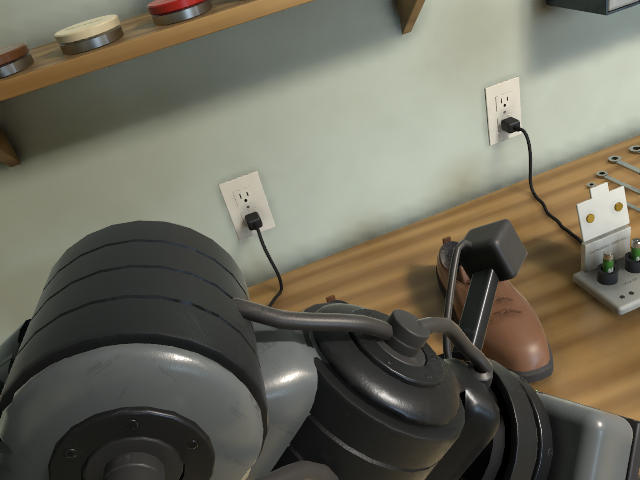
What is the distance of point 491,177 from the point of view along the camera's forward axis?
1.153 metres

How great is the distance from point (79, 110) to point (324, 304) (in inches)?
30.24

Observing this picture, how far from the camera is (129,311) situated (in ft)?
0.487

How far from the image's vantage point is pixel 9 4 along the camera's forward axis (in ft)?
2.534

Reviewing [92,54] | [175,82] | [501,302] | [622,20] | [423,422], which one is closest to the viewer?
[423,422]

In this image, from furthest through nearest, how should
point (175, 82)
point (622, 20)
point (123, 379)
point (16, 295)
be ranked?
point (622, 20)
point (16, 295)
point (175, 82)
point (123, 379)

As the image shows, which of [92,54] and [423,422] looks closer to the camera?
[423,422]

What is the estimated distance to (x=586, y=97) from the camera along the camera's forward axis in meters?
1.133

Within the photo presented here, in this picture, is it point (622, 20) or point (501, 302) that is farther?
point (622, 20)

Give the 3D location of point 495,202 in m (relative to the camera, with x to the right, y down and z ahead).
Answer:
(0.343, -0.073, 1.109)

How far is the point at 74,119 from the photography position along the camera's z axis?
2.836ft

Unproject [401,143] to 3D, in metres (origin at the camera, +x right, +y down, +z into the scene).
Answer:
(0.151, -0.179, 1.054)

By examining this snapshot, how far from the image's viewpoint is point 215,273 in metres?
0.183

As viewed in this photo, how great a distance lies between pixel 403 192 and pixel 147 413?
3.268ft

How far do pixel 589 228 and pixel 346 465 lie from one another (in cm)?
76.1

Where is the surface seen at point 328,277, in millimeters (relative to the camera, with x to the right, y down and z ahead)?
(16, 68, 1036)

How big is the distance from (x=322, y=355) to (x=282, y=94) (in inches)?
31.80

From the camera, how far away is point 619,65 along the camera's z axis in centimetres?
112.1

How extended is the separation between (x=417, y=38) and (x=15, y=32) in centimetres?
61.9

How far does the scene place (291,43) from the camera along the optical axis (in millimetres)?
910

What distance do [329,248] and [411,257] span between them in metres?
0.171

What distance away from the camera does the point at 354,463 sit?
0.588 feet

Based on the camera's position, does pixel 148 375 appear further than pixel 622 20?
No
